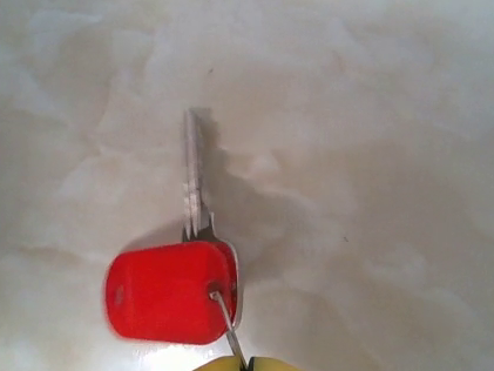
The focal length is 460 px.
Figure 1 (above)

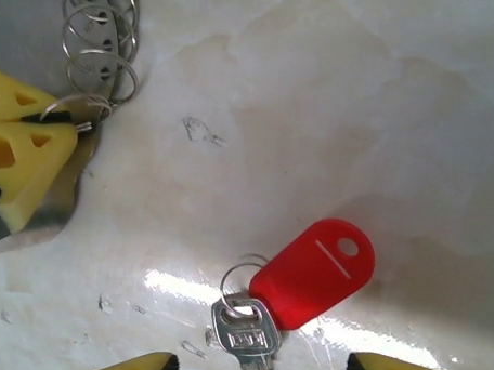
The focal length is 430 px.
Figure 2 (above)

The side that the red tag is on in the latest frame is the right.
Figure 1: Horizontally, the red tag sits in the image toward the left.
